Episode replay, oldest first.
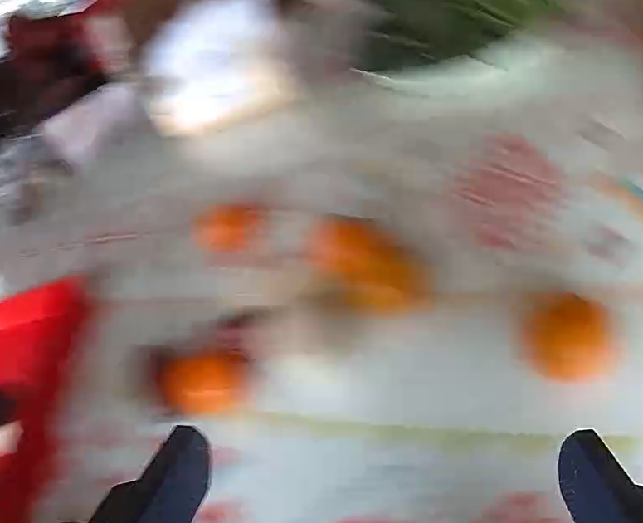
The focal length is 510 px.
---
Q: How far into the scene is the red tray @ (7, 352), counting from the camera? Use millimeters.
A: approx. 428 millimetres
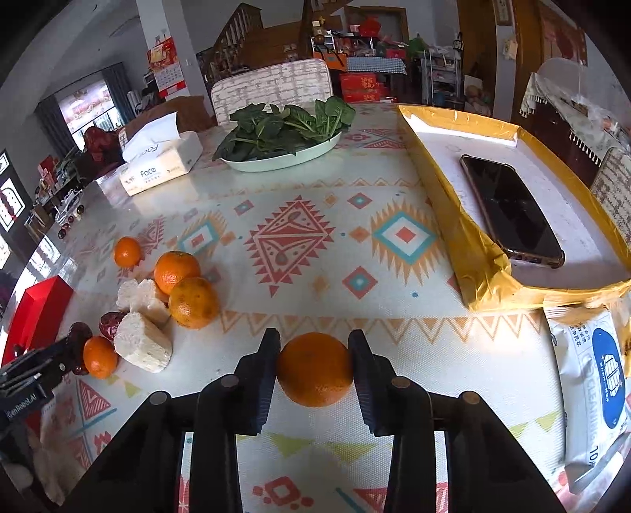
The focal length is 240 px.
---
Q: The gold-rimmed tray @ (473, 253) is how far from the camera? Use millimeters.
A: approx. 114 millimetres
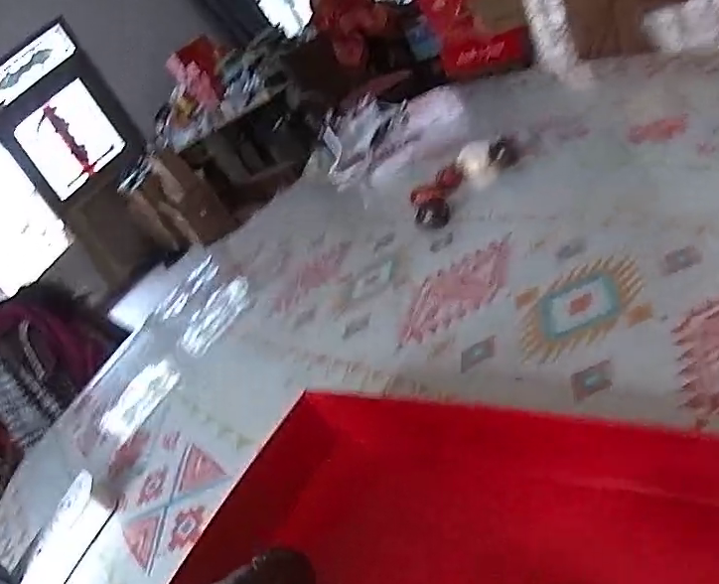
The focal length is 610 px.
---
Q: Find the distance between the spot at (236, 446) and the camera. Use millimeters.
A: approx. 366 millimetres
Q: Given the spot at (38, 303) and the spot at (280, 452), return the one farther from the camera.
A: the spot at (38, 303)
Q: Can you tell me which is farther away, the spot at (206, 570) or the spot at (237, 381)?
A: the spot at (237, 381)
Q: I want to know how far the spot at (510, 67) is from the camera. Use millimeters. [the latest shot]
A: approx. 2573 millimetres
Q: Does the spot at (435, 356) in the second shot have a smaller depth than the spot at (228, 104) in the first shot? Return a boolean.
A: true
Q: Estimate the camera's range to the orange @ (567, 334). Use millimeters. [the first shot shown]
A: approx. 174 millimetres
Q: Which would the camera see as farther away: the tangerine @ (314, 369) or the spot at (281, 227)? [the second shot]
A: the spot at (281, 227)
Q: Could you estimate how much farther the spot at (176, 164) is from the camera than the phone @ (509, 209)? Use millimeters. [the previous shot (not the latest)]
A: approx. 150 millimetres
